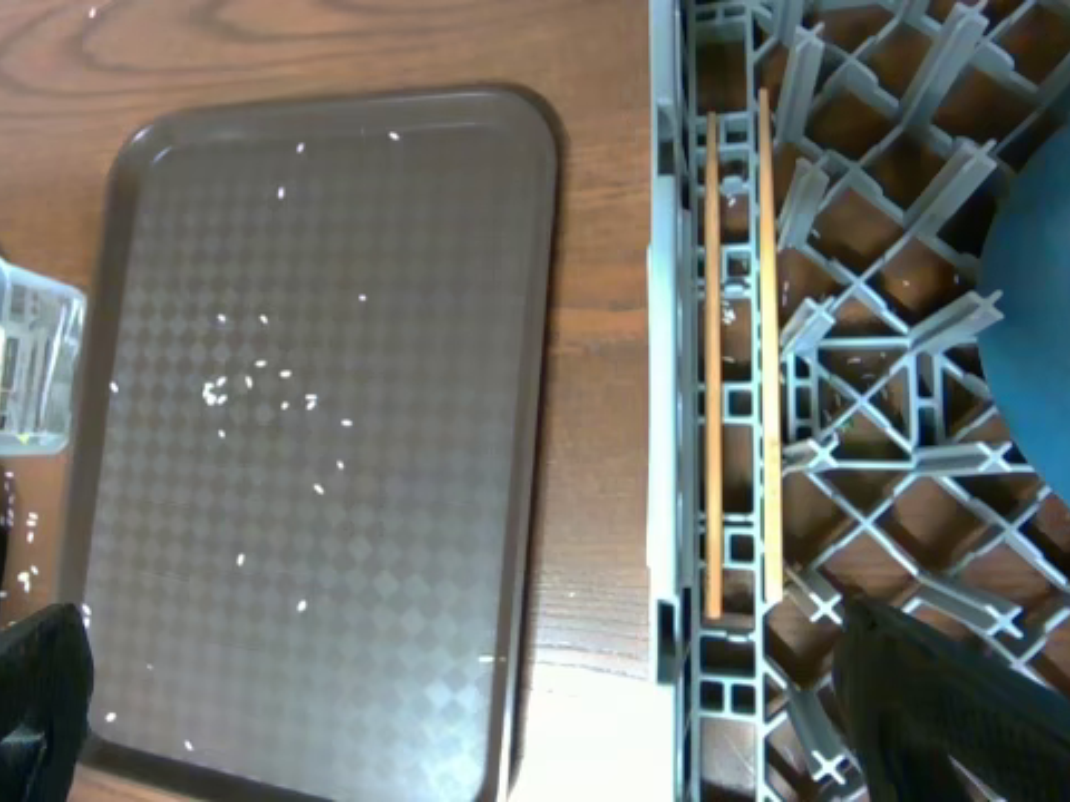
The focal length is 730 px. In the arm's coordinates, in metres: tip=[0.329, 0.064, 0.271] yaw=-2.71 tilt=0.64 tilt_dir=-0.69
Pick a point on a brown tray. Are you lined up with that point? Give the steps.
Brown tray: at (304, 468)
Where the gripper would land if it went straight down: (646, 544)
Gap right in the picture ≈ -0.191 m
Gap up in the picture ≈ 0.040 m
Picture right, in the arm's axes = (cos(yaw), sin(yaw)) = (cos(-2.71), sin(-2.71)) = (-0.908, -0.418)
Picture up, in the arm's axes = (-sin(yaw), cos(yaw)) = (0.418, -0.908)
Move = gap right * picture right + gap up * picture up = -0.191 * (-0.908, -0.418) + 0.040 * (0.418, -0.908) = (0.190, 0.044) m
Goal = tip + move = (0.329, 0.064) + (0.190, 0.044) = (0.519, 0.108) m
Distance to move = sqrt(0.190^2 + 0.044^2) = 0.195 m
Lined up (within 0.02 m)? 0.195 >= 0.02, so no
